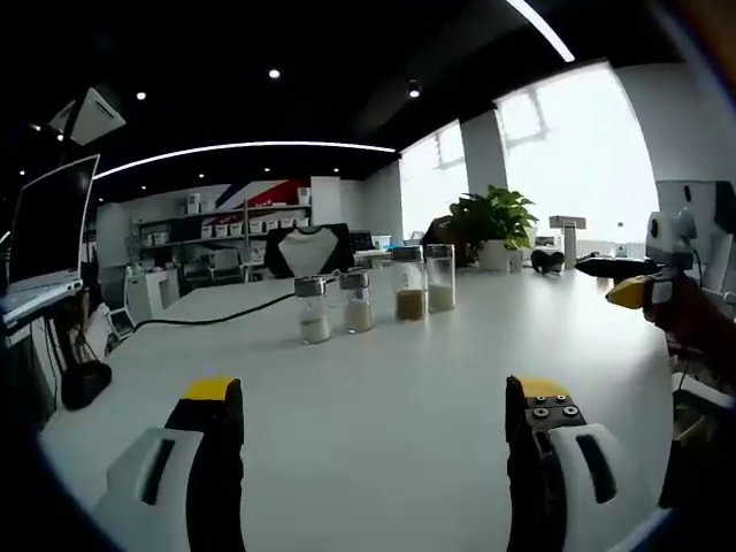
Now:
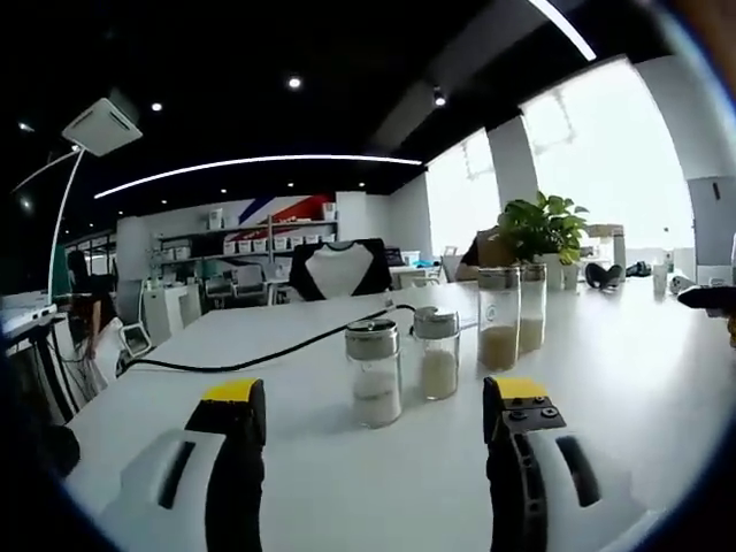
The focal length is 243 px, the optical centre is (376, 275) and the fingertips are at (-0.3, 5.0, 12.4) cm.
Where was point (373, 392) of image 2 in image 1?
[309, 318]
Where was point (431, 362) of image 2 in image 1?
[354, 308]
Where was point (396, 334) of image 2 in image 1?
[324, 282]
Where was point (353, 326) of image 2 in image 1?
[301, 279]
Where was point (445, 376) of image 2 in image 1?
[362, 316]
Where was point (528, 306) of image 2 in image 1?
[439, 276]
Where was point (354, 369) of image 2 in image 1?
[300, 306]
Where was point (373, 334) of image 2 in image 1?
[309, 279]
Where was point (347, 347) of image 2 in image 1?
[296, 291]
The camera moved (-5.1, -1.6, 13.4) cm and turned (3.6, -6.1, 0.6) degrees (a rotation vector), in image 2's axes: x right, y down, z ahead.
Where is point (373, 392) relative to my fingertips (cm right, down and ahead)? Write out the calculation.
Match in image 1: (309, 318)
Lens distortion: too large to triangulate
Depth by eye ~ 17.6 cm
Right of the camera ~ -0.2 cm
Down from the camera ~ 9.3 cm
Offset = (right, down, depth) - fingertips = (-0.2, 9.3, 17.6) - (-0.3, 5.0, 12.4) = (0.1, 4.3, 5.2) cm
Between the fingers? no
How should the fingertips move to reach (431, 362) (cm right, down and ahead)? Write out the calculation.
Match in image 1: (354, 308)
Lens distortion: too large to triangulate
Depth by eye ~ 21.3 cm
Right of the camera ~ 5.2 cm
Down from the camera ~ 8.2 cm
Offset = (right, down, depth) - fingertips = (5.2, 8.2, 21.3) - (-0.3, 5.0, 12.4) = (5.5, 3.2, 8.9) cm
Between the fingers? no
